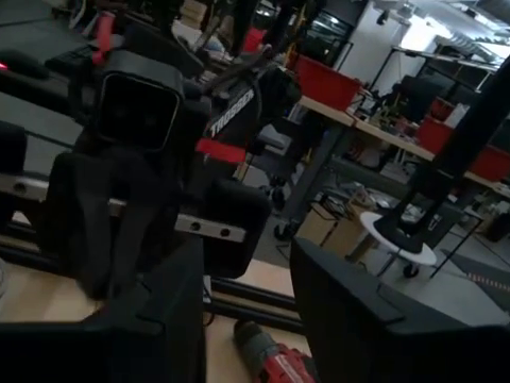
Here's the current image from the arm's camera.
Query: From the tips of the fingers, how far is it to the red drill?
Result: 16.8 in
